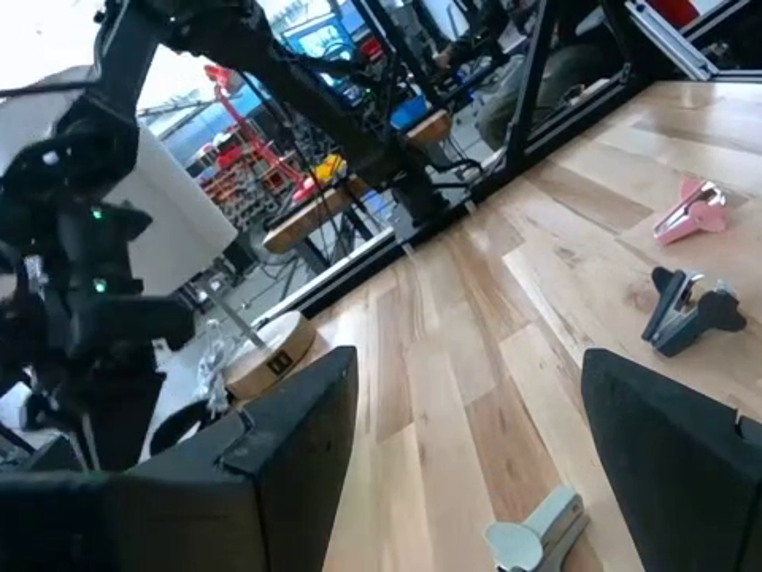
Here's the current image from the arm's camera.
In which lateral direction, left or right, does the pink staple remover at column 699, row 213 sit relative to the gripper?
The pink staple remover at column 699, row 213? right.

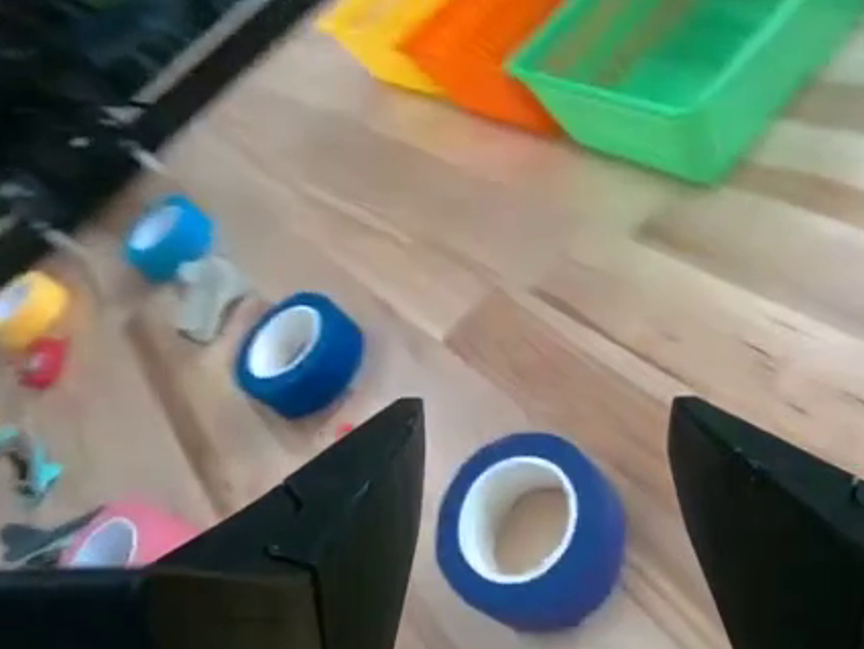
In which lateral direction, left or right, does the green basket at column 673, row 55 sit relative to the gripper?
The green basket at column 673, row 55? right.

